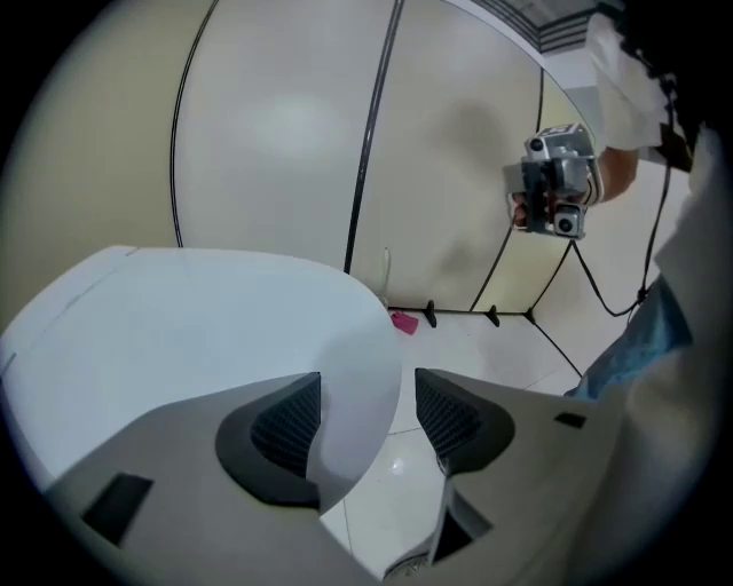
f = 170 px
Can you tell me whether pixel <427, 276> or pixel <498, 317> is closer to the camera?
pixel <427, 276>
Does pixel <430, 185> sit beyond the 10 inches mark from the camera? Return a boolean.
True
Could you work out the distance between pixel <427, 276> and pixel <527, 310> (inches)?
47.0
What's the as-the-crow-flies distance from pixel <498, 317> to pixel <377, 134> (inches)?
54.7
